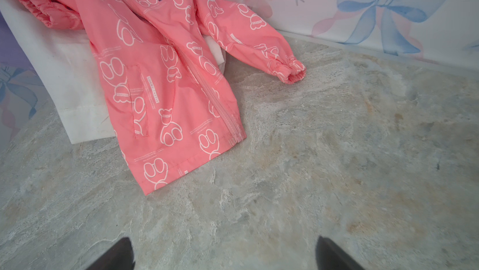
To tow the white cloth at pixel x=58, y=53 toward the nearer side edge of the picture, do you pull it left?
Options: yes | no
yes

After a horizontal flip (left swapped with right), which half of the image would the part of the white cloth at pixel x=58, y=53 be in, left or right?
Options: right | left
right

In the camera image, with column numbers increasing rightward, does the coral-pink jacket at pixel x=169, y=96 have a smaller or larger column number than the gripper?
Options: smaller | larger
smaller

